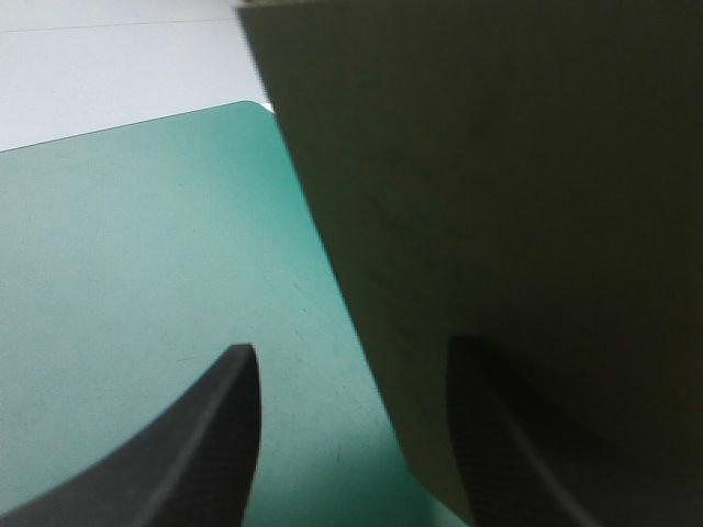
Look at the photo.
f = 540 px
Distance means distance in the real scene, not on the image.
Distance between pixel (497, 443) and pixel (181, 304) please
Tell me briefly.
My estimate is 526 millimeters.
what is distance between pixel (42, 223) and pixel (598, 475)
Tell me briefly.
632 millimeters or so.
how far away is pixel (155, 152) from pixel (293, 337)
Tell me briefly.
Best guess: 353 millimeters.
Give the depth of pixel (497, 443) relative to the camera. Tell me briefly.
It's about 86 millimeters away.
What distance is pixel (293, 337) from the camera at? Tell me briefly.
Looks like 583 millimeters.
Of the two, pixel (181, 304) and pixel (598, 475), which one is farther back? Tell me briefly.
Pixel (181, 304) is further away.
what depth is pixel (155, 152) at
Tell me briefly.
Around 756 millimeters.
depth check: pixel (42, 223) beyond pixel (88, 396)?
yes
